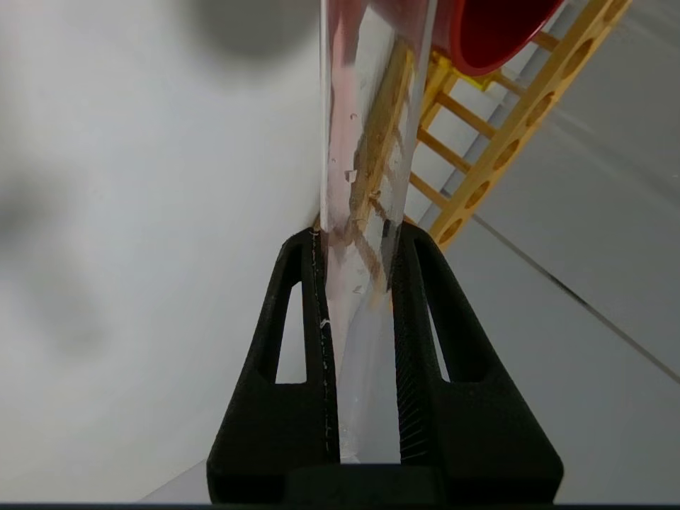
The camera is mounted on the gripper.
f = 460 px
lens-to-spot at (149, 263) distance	251 mm
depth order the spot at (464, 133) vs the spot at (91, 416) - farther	The spot at (464, 133)
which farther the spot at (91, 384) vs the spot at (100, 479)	The spot at (100, 479)
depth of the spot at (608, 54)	410 mm
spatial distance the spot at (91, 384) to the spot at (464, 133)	383 mm
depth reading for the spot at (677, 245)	404 mm
